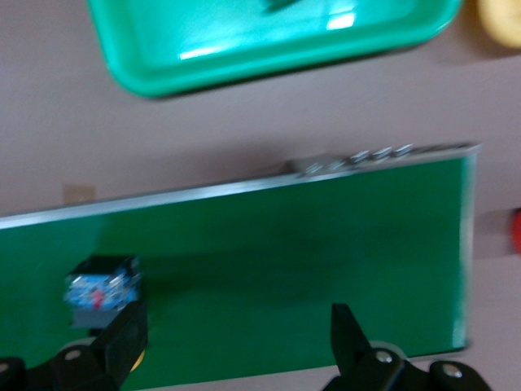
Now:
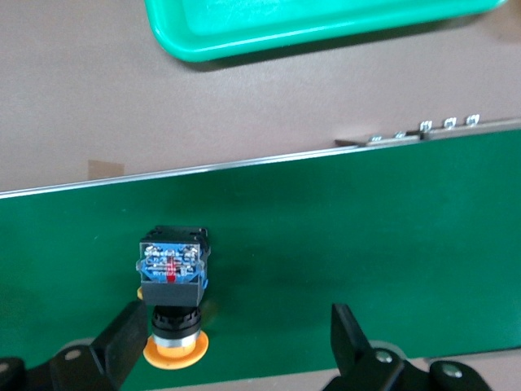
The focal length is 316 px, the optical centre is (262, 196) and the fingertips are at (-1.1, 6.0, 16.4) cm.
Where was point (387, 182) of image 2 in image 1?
[321, 210]
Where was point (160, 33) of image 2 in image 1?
[115, 71]
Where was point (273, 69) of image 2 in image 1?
[229, 97]
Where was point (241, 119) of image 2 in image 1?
[198, 144]
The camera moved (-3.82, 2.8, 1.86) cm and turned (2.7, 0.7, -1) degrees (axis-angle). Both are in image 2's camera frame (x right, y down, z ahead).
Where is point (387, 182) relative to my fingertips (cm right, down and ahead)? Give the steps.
Match in image 1: (321, 210)
Lens distortion: small
Without the rotation = (321, 210) rotated by (-2.7, -0.7, 1) degrees = (317, 226)
Shift in x = 317 - 387 = -70 px
Pixels from centre = 317 - 262 = 55 px
Depth = (focal length * move right - pixels from centre * move ahead) / shift = (316 * (-3.82) - 55 * 1.86) / (-70) = (-1207.12 - 102.3) / (-70) = -1309.42 / (-70) = 18.7 cm
Right of the camera = (x - centre x) * depth / focal length = (387 - 262) * 18.7 / 316 = 7.4 cm
Down from the camera = (y - centre y) * depth / focal length = (182 - 196) * 18.7 / 316 = -0.8 cm
From the fingertips = (right, down, depth) - fingertips = (7.4, -0.8, 18.7) - (-1.1, 6.0, 16.4) = (8.5, -6.8, 2.3) cm
If I closed now, would that point be between the fingertips? no
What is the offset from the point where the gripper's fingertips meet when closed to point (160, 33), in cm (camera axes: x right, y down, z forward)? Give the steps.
Match in image 1: (115, 71)
Lens distortion: small
Without the rotation = (115, 71) rotated by (-2.7, -0.7, 1) degrees = (115, 85)
Shift in y = 85 - 33 = 52 px
Pixels from centre = 85 - 196 = -111 px
Depth = (focal length * move down - pixels from centre * move ahead) / shift = (316 * 2.8 - (-111) * 1.86) / 52 = (884.8 - (-206.46)) / 52 = 1091.26 / 52 = 21.0 cm
Right of the camera ~ -6.8 cm
Down from the camera ~ -11.0 cm
From the fingertips = (right, down, depth) - fingertips = (-6.8, -11.0, 21.0) - (-1.1, 6.0, 16.4) = (-5.7, -17.0, 4.6) cm
If I closed now, would that point be between the fingertips? no
